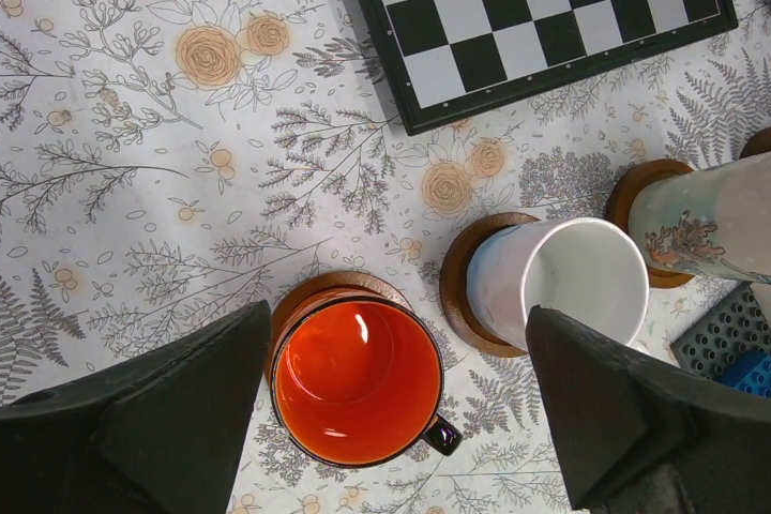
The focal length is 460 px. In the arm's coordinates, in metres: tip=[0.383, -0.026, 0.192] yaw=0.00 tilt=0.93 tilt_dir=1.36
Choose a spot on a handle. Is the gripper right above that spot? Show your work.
Handle: pixel (443, 438)
Spot straight below the gripper: (356, 304)
Offset right in the picture ≈ 0.053 m
Offset up in the picture ≈ -0.077 m
Picture right, in the arm's axes = (cos(yaw), sin(yaw)) = (cos(0.00), sin(0.00)) = (1.000, 0.000)
Picture up, in the arm's axes = (-sin(yaw), cos(yaw)) = (0.000, 1.000)
Move = offset right × picture right + offset up × picture up = 0.053 × (1.000, 0.000) + (-0.077) × (0.000, 1.000) = (0.053, -0.077) m
New position = tip + move = (0.383, -0.026) + (0.053, -0.077) = (0.436, -0.103) m
Length of the move = √(0.053² + (-0.077)²) = 0.093 m
Lined up (within 0.02 m)? 0.093 ≥ 0.02, so no
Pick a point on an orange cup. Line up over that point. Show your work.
Orange cup: pixel (356, 369)
Spot straight below the gripper: (356, 304)
Offset right in the picture ≈ 0.014 m
Offset up in the picture ≈ -0.050 m
Picture right, in the arm's axes = (cos(yaw), sin(yaw)) = (cos(0.00), sin(0.00)) = (1.000, 0.000)
Picture up, in the arm's axes = (-sin(yaw), cos(yaw)) = (0.000, 1.000)
Move = offset right × picture right + offset up × picture up = 0.014 × (1.000, 0.000) + (-0.050) × (0.000, 1.000) = (0.014, -0.050) m
New position = tip + move = (0.383, -0.026) + (0.014, -0.050) = (0.397, -0.076) m
Length of the move = √(0.014² + (-0.050)²) = 0.052 m
Lined up already (within 0.02 m)? 0.052 ≥ 0.02, so no
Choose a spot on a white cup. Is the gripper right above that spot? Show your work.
White cup: pixel (563, 265)
Spot straight below the gripper: (356, 304)
Offset right in the picture ≈ 0.165 m
Offset up in the picture ≈ 0.023 m
Picture right, in the arm's axes = (cos(yaw), sin(yaw)) = (cos(0.00), sin(0.00)) = (1.000, 0.000)
Picture up, in the arm's axes = (-sin(yaw), cos(yaw)) = (0.000, 1.000)
Move = offset right × picture right + offset up × picture up = 0.165 × (1.000, 0.000) + 0.023 × (0.000, 1.000) = (0.165, 0.023) m
New position = tip + move = (0.383, -0.026) + (0.165, 0.023) = (0.548, -0.003) m
Length of the move = √(0.165² + 0.023²) = 0.167 m
Lined up (within 0.02 m)? 0.167 ≥ 0.02, so no
